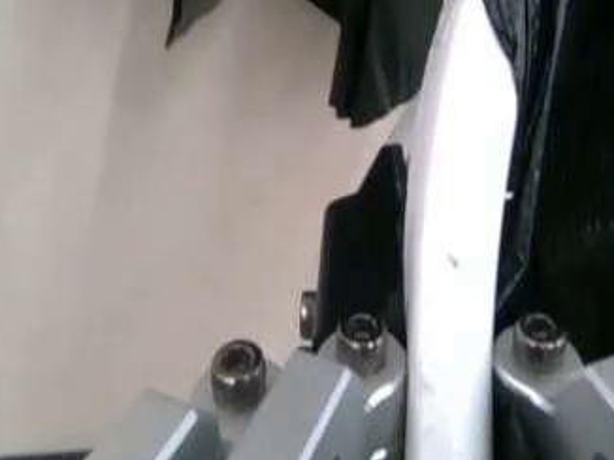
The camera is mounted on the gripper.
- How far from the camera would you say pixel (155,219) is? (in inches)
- approximately 15.9 in
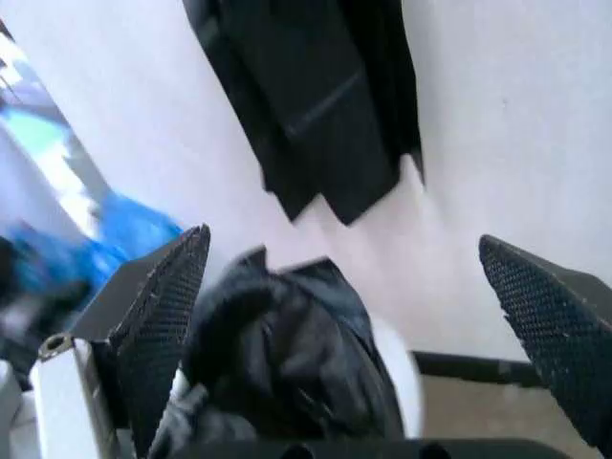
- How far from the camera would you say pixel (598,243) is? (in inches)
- approximately 15.7 in
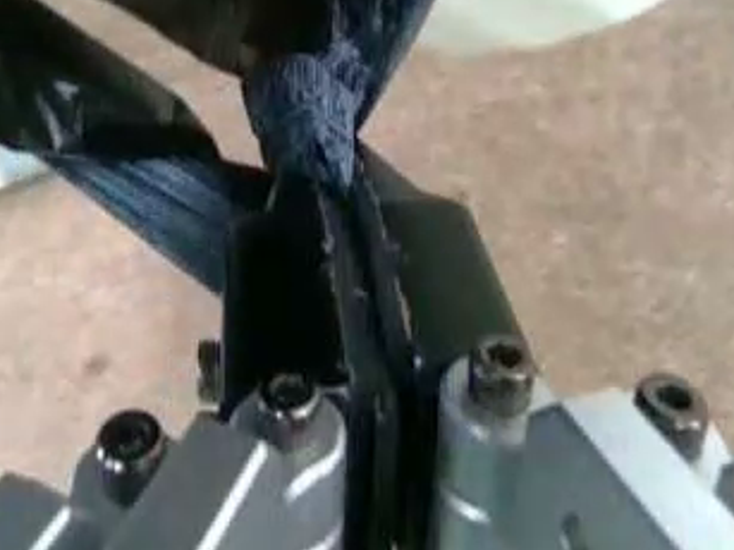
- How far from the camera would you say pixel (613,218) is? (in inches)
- approximately 17.7 in
